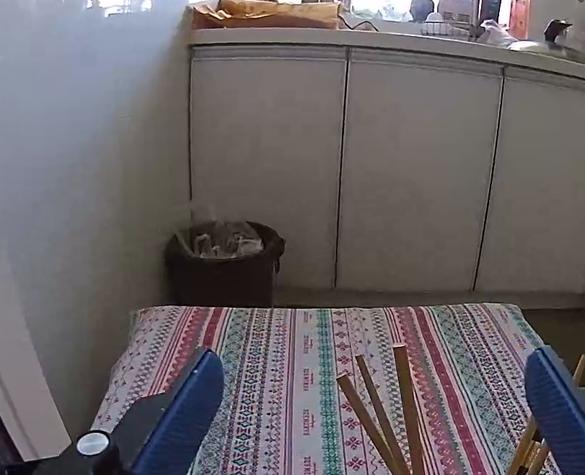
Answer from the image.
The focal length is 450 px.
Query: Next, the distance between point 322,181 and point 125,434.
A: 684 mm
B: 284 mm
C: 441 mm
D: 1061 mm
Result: D
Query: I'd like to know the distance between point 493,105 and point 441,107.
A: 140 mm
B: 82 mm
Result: A
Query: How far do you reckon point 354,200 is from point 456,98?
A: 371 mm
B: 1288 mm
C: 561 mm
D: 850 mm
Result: A
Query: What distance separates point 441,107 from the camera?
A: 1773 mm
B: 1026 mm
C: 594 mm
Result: B
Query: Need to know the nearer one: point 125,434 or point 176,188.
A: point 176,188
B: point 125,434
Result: B
